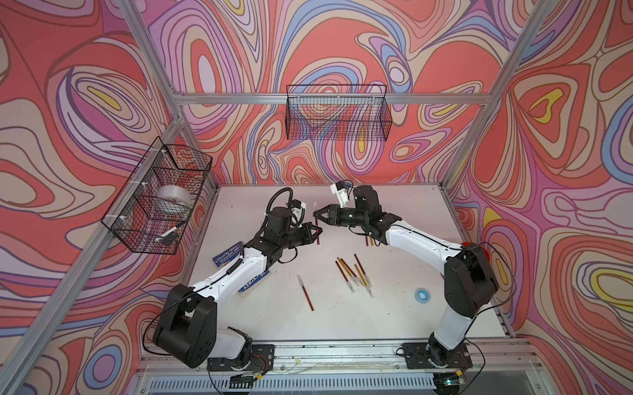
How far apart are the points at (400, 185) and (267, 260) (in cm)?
89.7
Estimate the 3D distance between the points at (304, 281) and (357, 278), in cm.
20.0
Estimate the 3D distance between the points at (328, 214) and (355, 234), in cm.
10.5
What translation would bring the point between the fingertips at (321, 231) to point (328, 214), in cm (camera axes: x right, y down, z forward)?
2.1, -5.9, -5.6
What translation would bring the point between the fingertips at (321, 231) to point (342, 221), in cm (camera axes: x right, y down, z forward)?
6.3, -3.9, -7.6
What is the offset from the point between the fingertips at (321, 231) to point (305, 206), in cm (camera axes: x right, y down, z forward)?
-5.4, -8.5, -4.0
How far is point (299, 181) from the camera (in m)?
1.252
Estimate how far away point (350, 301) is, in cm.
86.7
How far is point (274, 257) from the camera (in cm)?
62.0
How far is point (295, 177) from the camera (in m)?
1.233
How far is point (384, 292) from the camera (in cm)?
88.2
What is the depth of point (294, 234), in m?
0.718
